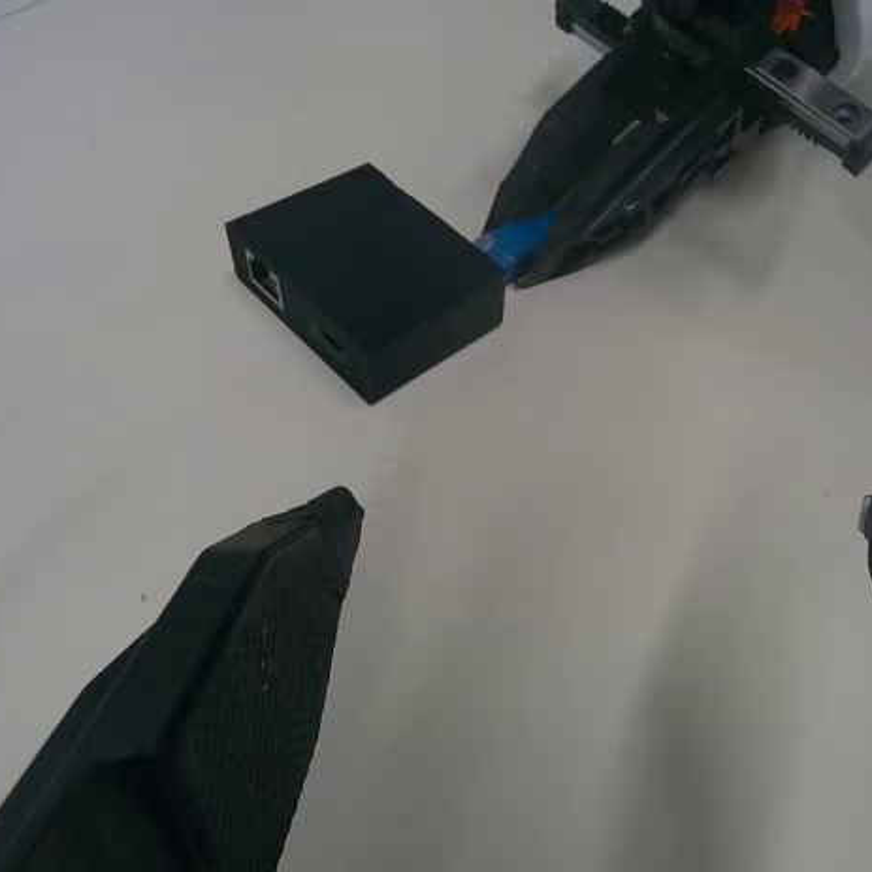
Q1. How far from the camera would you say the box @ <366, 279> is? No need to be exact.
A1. 18 cm

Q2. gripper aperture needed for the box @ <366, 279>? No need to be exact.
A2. 6 cm

